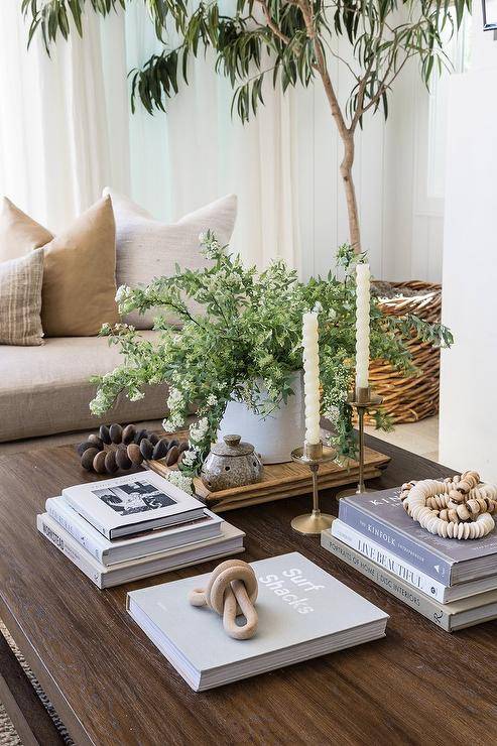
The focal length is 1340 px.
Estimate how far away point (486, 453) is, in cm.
360.4
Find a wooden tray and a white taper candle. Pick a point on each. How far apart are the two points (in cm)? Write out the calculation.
Wooden tray: at (281, 481), depth ~ 241.1 cm
White taper candle: at (312, 377), depth ~ 209.7 cm
Gap in the image plane ~ 19.2 cm
Depth gap = 241.1 - 209.7 = 31.4 cm
Straight-line distance = sqrt(gap in the image plane**2 + depth gap**2) = sqrt(19.2**2 + 31.4**2) = 36.8 cm
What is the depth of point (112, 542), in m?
2.127
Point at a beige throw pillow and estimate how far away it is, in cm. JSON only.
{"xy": [163, 244], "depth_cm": 385.2}
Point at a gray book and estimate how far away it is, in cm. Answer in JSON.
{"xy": [280, 631], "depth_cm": 190.8}
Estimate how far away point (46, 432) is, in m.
3.404
